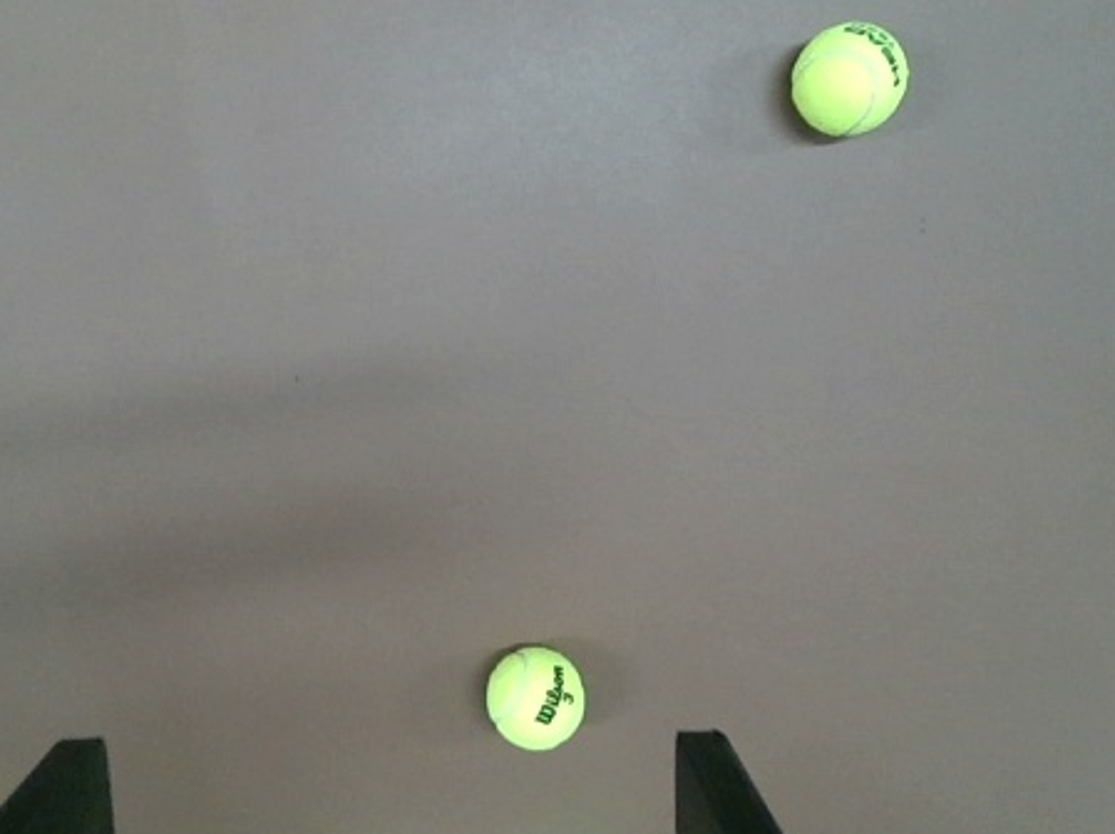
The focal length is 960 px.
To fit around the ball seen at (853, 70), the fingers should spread seven centimetres.
